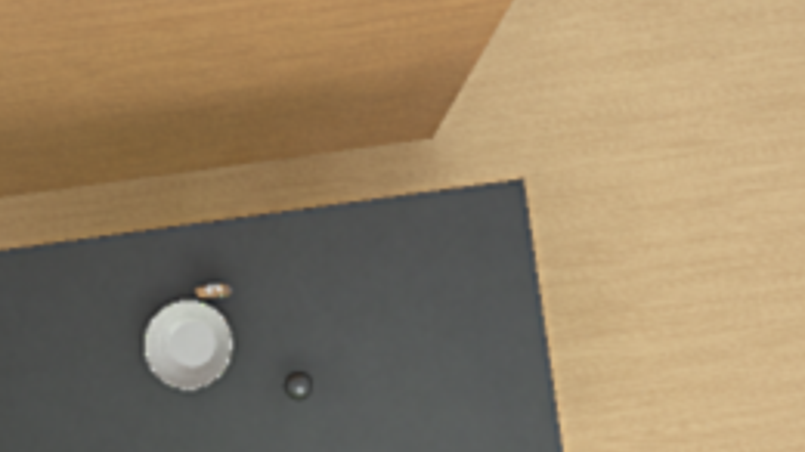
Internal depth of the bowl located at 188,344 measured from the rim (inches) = 1.4 in
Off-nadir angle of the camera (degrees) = 8°
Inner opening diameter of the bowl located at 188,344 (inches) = 4.8 in
